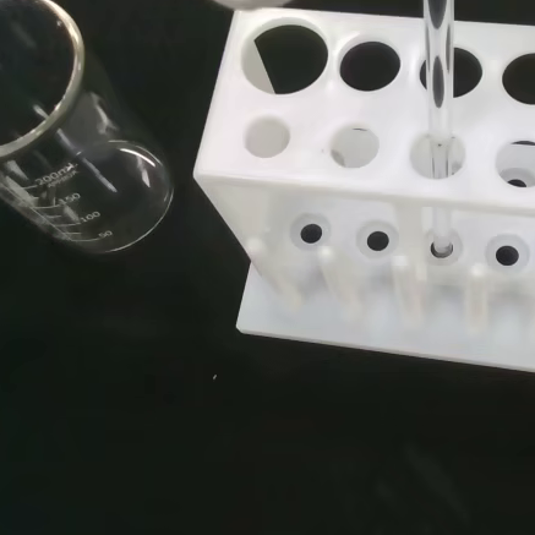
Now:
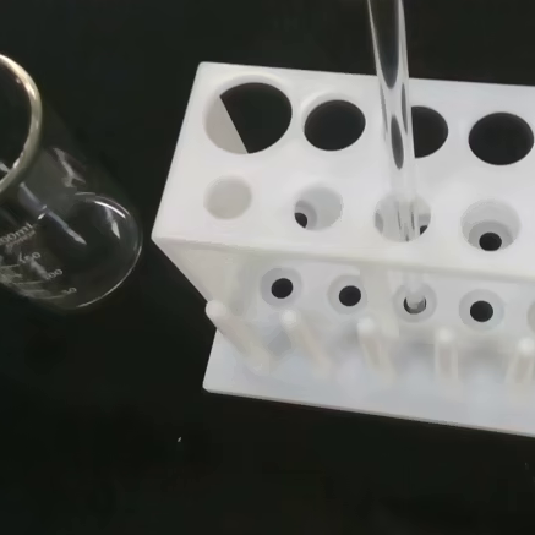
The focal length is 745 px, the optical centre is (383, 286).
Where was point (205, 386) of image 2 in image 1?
[238, 326]
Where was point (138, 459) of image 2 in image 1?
[176, 396]
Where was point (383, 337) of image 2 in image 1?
[415, 275]
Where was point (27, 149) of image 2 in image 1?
[69, 91]
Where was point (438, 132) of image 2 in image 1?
[473, 73]
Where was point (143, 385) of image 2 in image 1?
[178, 326]
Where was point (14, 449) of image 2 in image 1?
[54, 387]
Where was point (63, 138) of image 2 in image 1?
[102, 83]
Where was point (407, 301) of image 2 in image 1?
[434, 246]
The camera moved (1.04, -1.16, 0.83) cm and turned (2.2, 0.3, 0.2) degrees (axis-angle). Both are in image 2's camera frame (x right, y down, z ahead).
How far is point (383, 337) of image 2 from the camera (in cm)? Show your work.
In image 1: (415, 275)
Lens distortion: small
Without the rotation = (415, 275) rotated by (-2.2, -0.3, -0.2) degrees = (411, 304)
Shift in y = 304 - 337 = -33 px
Pixels from centre = 304 - 286 = 18 px
Depth = (focal length · move down - pixels from centre · move ahead) / shift = (745 · (-1.16) - 18 · 0.83) / (-33) = (-864.2 - 14.94) / (-33) = -879.14 / (-33) = 26.6 cm
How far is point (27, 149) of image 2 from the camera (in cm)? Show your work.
In image 1: (69, 91)
Lens distortion: small
Without the rotation = (69, 91) rotated by (-2.2, -0.3, -0.2) degrees = (67, 122)
Shift in x = 67 - 27 = 40 px
Pixels from centre = 67 - 383 = -316 px
Depth = (focal length · move right - pixels from centre · move ahead) / shift = (745 · 1.04 - (-316) · 0.83) / 40 = (774.8 - (-262.28)) / 40 = 1037.08 / 40 = 25.9 cm
